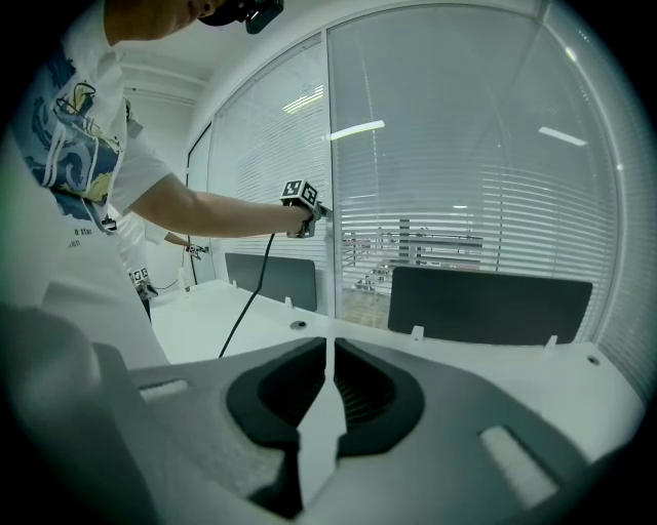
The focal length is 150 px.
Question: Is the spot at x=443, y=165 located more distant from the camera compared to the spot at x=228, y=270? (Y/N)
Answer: N

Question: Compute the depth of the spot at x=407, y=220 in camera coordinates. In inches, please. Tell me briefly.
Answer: The camera sees the spot at x=407, y=220 at a depth of 19.1 in.

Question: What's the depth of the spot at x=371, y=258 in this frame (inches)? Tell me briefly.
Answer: The z-distance from the camera to the spot at x=371, y=258 is 22.2 in.

